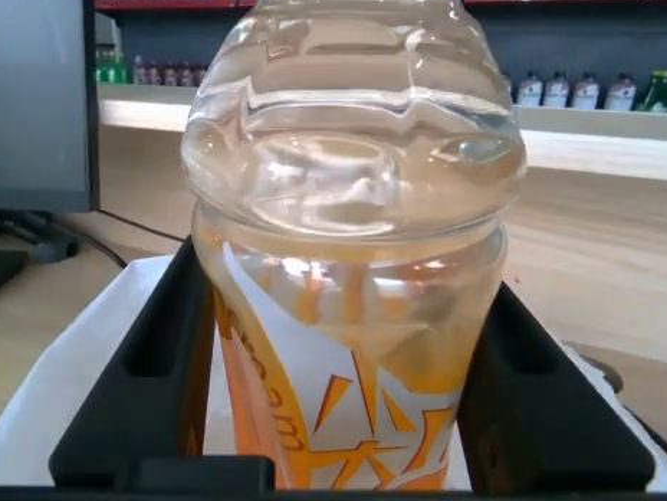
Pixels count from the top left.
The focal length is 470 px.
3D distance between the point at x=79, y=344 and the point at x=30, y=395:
23 millimetres
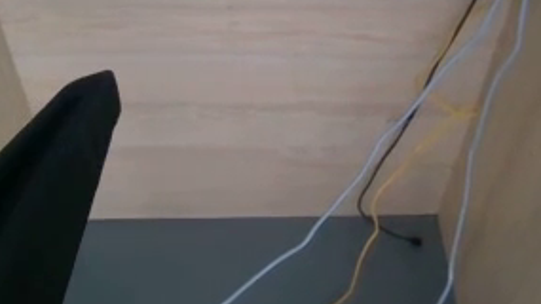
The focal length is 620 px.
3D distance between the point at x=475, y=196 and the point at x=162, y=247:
588 millimetres
